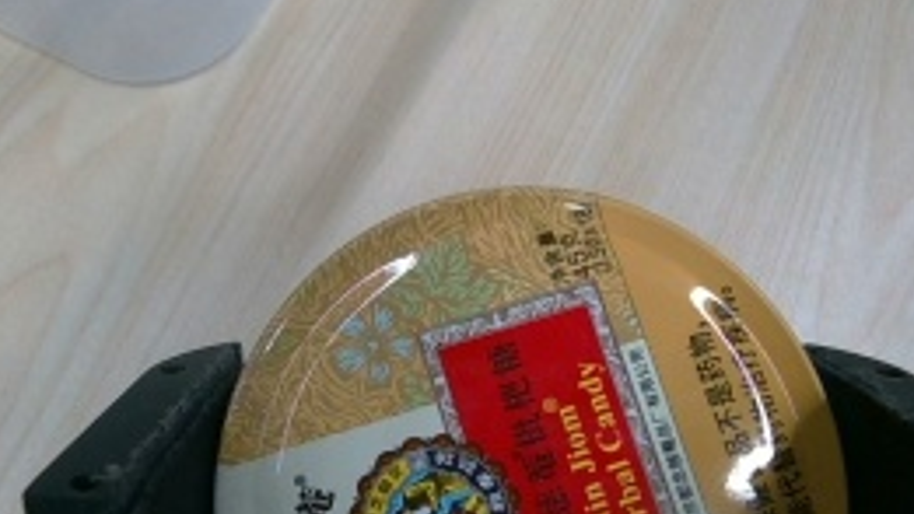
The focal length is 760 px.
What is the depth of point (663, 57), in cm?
19.2
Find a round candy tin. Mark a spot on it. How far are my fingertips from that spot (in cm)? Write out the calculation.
Where the fingertips would meet: at (516, 393), depth: about 11.4 cm
Round candy tin: at (530, 508), depth: about 7.8 cm
Ahead = object depth - fingertip depth = 7.8 - 11.4 = -3.6 cm
Right of the fingertips: about -0.2 cm
Down from the fingertips: about 1.0 cm
Straight-line distance = sqrt(ahead^2 + right^2 + down^2) = sqrt((-3.6)^2 + (-0.2)^2 + 1.0^2) = 3.7 cm
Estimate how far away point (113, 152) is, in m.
0.180
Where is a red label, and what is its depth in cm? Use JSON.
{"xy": [530, 382], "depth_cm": 8.0}
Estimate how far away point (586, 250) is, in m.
0.082
